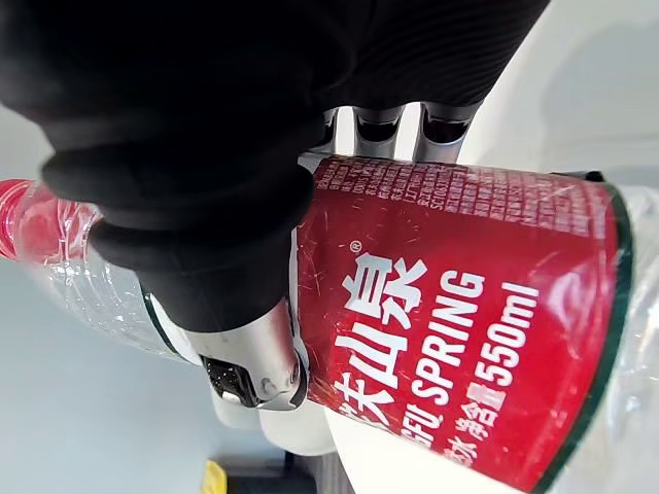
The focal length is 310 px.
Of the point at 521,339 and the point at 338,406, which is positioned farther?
the point at 338,406

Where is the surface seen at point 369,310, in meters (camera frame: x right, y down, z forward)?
(0.011, 0.012, 0.071)

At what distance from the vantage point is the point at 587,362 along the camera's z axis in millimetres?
57

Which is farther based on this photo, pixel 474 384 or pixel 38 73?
pixel 474 384

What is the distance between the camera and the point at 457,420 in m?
0.069

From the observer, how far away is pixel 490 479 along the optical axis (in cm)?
7.6

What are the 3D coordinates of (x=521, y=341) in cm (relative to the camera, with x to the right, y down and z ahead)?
(3.9, 1.6, 6.1)

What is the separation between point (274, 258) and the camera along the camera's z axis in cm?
6.1

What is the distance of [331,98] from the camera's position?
0.204 ft

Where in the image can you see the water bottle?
[463, 329]

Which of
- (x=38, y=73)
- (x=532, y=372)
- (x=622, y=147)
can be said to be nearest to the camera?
(x=38, y=73)

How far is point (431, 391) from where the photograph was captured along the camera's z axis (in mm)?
69

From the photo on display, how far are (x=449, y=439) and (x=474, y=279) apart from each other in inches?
1.58

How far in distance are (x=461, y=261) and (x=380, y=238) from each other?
18 mm

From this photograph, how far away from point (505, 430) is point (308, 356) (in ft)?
0.151

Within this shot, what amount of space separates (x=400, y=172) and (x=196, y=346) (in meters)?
0.064

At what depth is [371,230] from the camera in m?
0.073

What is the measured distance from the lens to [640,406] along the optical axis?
6.3 cm
